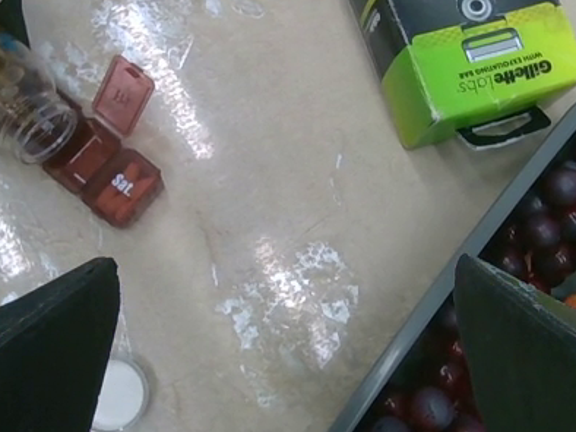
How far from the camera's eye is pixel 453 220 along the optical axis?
34.3 cm

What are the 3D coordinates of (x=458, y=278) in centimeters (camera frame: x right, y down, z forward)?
(4.3, 1.6, 14.7)

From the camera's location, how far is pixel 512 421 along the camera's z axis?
111 mm

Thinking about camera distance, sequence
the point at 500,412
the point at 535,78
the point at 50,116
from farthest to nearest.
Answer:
the point at 535,78, the point at 50,116, the point at 500,412

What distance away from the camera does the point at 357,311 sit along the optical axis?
1.077ft

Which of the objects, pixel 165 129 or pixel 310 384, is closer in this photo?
pixel 310 384

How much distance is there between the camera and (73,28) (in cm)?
34.9

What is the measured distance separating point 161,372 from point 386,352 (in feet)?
0.413

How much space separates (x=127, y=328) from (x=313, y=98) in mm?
172

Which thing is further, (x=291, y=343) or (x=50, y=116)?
(x=291, y=343)

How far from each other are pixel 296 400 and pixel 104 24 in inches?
9.86

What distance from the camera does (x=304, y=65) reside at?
14.00 inches

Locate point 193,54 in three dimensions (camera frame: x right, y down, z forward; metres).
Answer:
(-0.058, -0.099, 0.351)

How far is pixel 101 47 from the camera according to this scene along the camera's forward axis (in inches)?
13.68

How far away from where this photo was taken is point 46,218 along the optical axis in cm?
32.5

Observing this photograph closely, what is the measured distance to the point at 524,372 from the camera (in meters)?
0.105

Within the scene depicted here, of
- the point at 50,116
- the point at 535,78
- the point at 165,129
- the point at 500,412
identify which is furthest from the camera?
the point at 165,129

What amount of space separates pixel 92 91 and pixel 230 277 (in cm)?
13.8

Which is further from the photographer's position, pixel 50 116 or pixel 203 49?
pixel 203 49

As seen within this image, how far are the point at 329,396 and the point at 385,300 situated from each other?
2.41 inches

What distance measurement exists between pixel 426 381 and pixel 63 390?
207 mm

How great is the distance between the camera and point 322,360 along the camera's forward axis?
0.321 meters

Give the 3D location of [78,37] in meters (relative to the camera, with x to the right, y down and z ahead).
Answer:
(-0.128, -0.109, 0.348)
